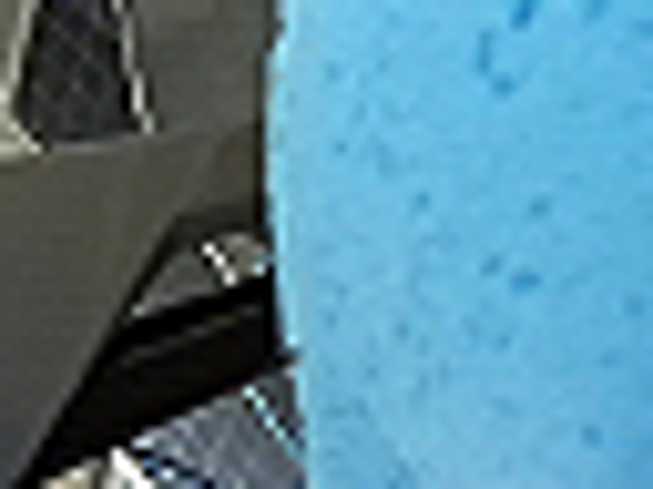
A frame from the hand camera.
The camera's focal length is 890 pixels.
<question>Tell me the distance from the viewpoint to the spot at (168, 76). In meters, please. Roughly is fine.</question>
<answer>0.68 meters</answer>
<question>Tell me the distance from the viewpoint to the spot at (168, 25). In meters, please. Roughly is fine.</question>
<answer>0.67 meters</answer>
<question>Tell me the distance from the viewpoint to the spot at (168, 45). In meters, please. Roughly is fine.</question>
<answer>0.68 meters</answer>
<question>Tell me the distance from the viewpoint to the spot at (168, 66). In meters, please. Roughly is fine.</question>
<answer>0.68 meters</answer>
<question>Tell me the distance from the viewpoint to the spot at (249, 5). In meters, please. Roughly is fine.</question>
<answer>0.61 meters</answer>
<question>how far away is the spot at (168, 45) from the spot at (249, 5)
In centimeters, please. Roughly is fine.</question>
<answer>9 centimeters</answer>
